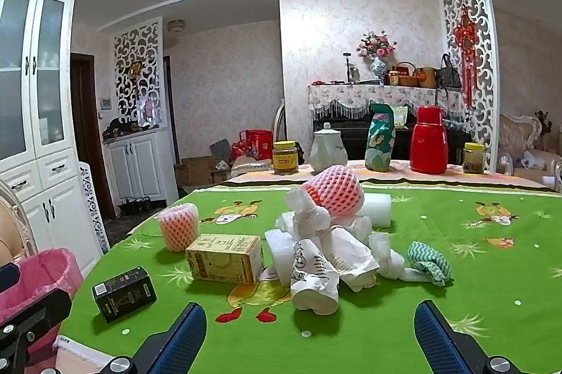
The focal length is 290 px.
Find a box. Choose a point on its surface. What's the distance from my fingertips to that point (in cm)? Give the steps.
Where the fingertips would meet: pixel (314, 309), depth ≈ 12.9 cm
Box: pixel (220, 257), depth ≈ 36.3 cm
Forward = object depth - fingertip depth = 36.3 - 12.9 = 23.4 cm
Right of the fingertips ≈ -12.1 cm
Down from the fingertips ≈ 0.0 cm
Distance = sqrt(forward^2 + right^2 + down^2) = sqrt(23.4^2 + (-12.1)^2 + 0.0^2) = 26.3 cm
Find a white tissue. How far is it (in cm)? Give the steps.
Location: (315, 278)
Edge pixels: (313, 312), (316, 245)
Span in pixels = sqrt((316 - 313)^2 + (312 - 245)^2) = 67 px
Actual span ≈ 7.3 cm
Depth = focal length * actual span / span in pixels = 290 * 7.3 / 67 = 31.6 cm
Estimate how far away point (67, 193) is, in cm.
142.0
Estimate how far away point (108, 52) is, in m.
2.469
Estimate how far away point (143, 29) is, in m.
2.473
